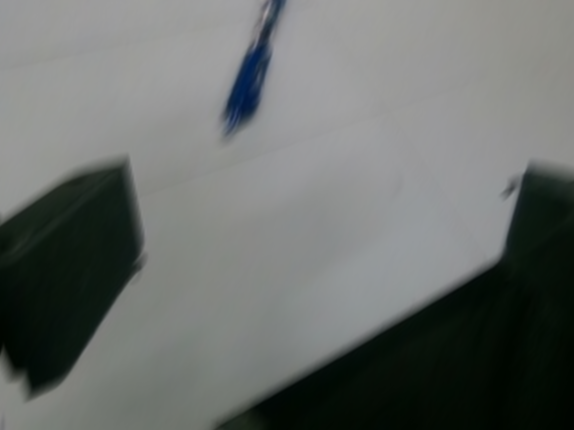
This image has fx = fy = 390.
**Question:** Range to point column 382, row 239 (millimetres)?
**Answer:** 199 millimeters

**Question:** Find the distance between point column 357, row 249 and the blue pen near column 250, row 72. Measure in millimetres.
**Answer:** 112 millimeters

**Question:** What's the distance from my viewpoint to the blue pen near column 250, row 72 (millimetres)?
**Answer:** 213 millimeters

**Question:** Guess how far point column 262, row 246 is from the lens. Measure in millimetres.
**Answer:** 186 millimeters

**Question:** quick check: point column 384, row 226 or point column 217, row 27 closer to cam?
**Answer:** Point column 384, row 226

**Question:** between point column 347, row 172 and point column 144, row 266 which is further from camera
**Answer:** Point column 347, row 172

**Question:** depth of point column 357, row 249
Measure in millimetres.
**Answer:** 194 millimeters

